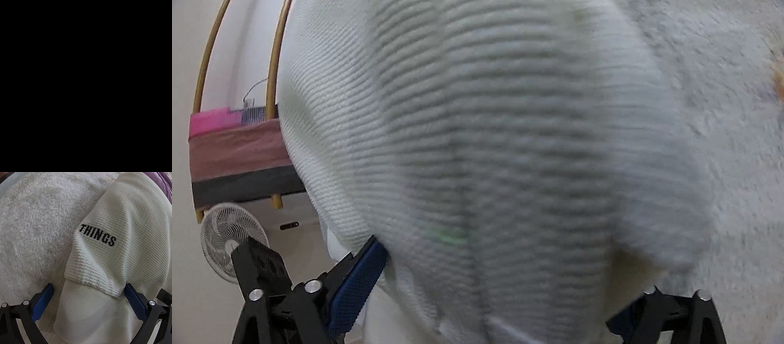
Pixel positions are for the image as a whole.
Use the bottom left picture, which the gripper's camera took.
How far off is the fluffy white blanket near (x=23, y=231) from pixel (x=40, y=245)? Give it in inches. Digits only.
1.3
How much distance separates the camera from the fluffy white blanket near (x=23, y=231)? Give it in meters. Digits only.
0.093
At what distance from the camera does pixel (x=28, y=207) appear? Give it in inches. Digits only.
3.8
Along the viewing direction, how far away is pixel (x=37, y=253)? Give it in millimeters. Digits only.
97
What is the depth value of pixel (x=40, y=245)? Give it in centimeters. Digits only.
9.8
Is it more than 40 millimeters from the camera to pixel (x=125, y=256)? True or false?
true
